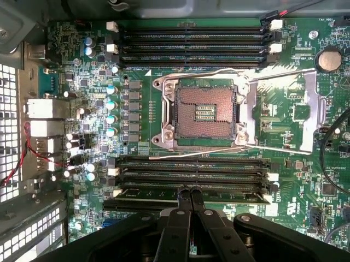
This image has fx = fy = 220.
### Is the width of the empty processor socket at <204, 112> above 100 millimeters?
[a] Yes
[b] No
b

### Checking: how far is the ram at <164, 195> from my camera right now?
[a] 139 millimeters
[b] 408 millimeters
[c] 199 millimeters
[d] 285 millimeters
c

### Please compute the straight-line distance between the ram at <164, 195> and the motherboard at <306, 163>.
[a] 139 millimeters
[b] 77 millimeters
a

